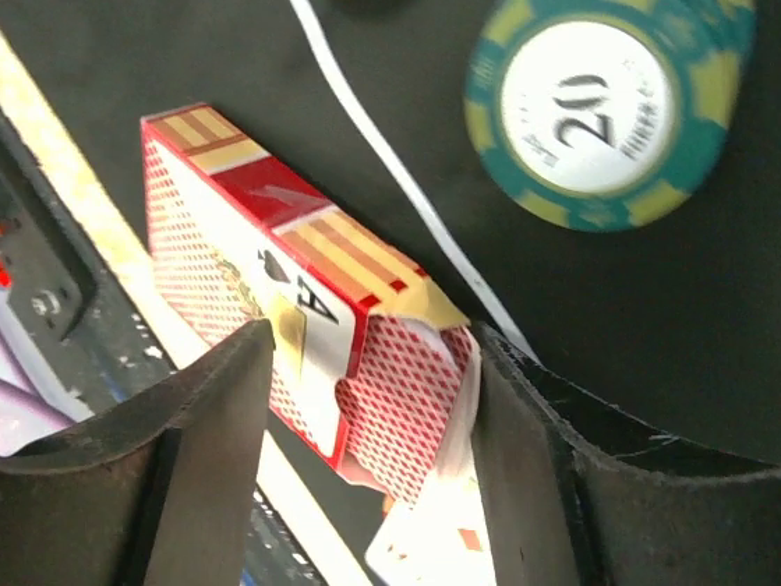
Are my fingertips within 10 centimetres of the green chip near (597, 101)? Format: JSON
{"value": true}

